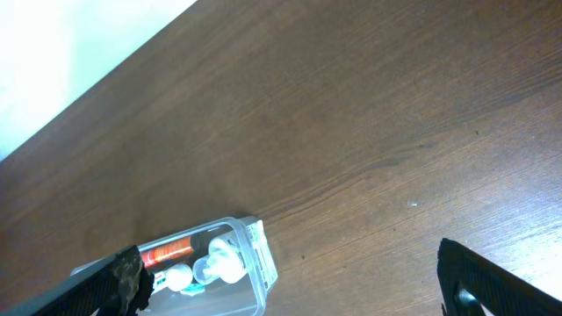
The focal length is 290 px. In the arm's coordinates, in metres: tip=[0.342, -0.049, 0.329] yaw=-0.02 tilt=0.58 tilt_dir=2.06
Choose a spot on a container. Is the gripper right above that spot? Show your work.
Container: pixel (237, 298)
Where the gripper would land: (349, 195)
Offset right in the image ≈ -0.181 m
Offset up in the image ≈ -0.175 m
Image right, in the arm's axes = (cos(yaw), sin(yaw)) = (cos(-0.02), sin(-0.02)) = (1.000, -0.020)
Image up, in the arm's axes = (-sin(yaw), cos(yaw)) = (0.020, 1.000)
Move = offset right × image right + offset up × image up = -0.181 × (1.000, -0.020) + (-0.175) × (0.020, 1.000) = (-0.184, -0.171) m
Goal = tip + move = (0.342, -0.049) + (-0.184, -0.171) = (0.158, -0.220) m
Length of the move = √((-0.184)² + (-0.171)²) = 0.251 m
Lined up (within 0.02 m)? 0.251 ≥ 0.02, so no
